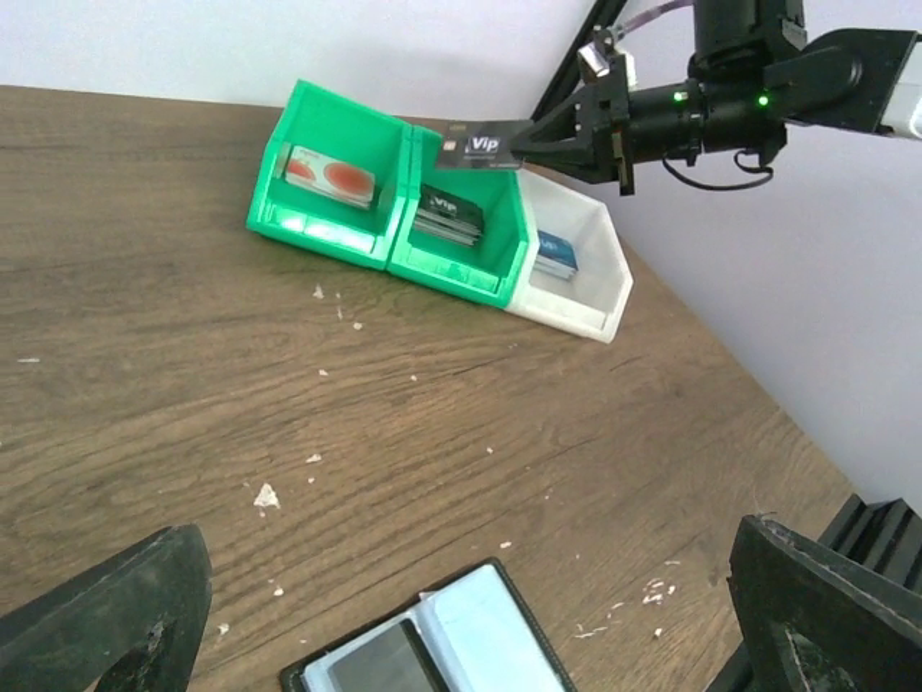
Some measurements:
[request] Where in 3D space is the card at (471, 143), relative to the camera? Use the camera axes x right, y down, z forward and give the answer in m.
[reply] (0.005, -0.190, 0.517)
